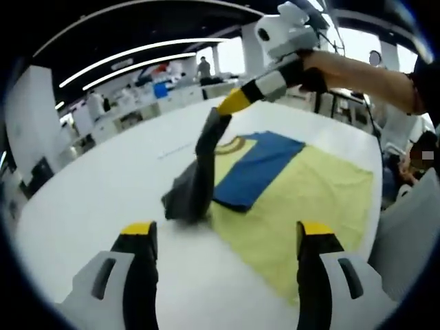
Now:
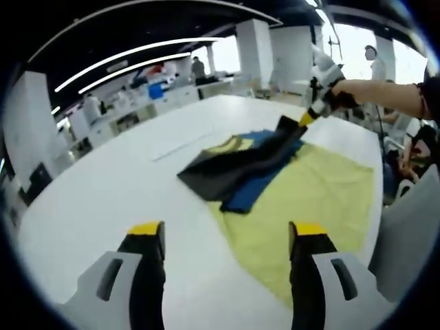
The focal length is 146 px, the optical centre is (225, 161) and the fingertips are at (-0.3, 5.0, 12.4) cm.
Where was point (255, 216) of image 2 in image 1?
[256, 216]
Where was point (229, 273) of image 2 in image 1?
[230, 270]
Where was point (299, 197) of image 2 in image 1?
[300, 197]
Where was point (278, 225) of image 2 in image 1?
[279, 225]
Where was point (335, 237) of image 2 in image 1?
[340, 237]
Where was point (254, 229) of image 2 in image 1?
[255, 228]
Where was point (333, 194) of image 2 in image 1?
[333, 196]
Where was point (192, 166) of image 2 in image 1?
[195, 165]
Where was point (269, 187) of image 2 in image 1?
[270, 187]
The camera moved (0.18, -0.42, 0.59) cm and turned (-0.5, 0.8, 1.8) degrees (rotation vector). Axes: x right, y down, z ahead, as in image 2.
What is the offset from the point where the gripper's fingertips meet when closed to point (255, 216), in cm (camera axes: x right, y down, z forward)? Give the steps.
Same point in image 1: (256, 216)
Lens distortion: small
With the camera's turn undone = (256, 216) rotated by (0.5, -0.8, -1.8) degrees = (255, 213)
Parallax in y = 213 - 216 = -3 px, too small to triangulate
Depth ≈ 23.1 cm
Right of the camera ≈ 5.1 cm
Down from the camera ≈ 9.3 cm
Offset = (right, down, depth) - fingertips = (5.1, 9.3, 23.1) - (-0.3, 5.0, 12.4) = (5.4, 4.3, 10.7) cm
Is that point where the fingertips would close? no
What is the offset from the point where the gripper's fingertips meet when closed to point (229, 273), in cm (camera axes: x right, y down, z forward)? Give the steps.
Same point in image 1: (230, 270)
Lens distortion: too large to triangulate
Depth ≈ 15.7 cm
Right of the camera ≈ 0.6 cm
Down from the camera ≈ 15.4 cm
Offset = (right, down, depth) - fingertips = (0.6, 15.4, 15.7) - (-0.3, 5.0, 12.4) = (0.9, 10.4, 3.3) cm
Is that point where the fingertips would close? no
